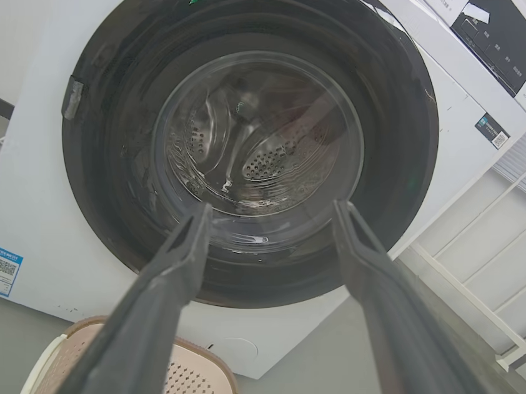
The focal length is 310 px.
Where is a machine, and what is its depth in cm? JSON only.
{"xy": [263, 96], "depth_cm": 42.9}
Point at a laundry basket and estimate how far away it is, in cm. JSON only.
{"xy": [200, 393], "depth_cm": 54.4}
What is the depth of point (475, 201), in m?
1.826
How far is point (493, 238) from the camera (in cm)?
174.5
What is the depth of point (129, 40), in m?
0.331
